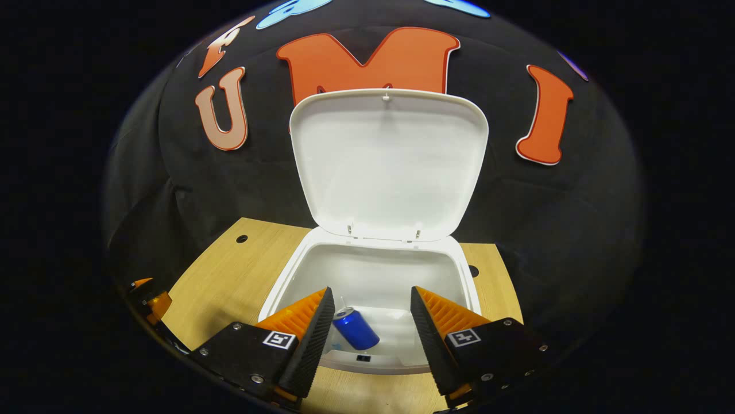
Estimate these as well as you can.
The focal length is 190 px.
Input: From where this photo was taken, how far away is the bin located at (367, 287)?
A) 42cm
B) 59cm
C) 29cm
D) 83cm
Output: C) 29cm
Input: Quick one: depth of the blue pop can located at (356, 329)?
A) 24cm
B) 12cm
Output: A) 24cm
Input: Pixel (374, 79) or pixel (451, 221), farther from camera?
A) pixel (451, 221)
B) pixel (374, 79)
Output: B) pixel (374, 79)
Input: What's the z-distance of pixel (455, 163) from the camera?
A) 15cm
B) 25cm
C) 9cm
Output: A) 15cm
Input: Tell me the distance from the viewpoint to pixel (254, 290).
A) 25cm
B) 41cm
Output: B) 41cm
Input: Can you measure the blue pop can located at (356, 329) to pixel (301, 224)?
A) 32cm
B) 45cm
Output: B) 45cm
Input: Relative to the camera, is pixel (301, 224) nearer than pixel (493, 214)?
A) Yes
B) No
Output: B) No
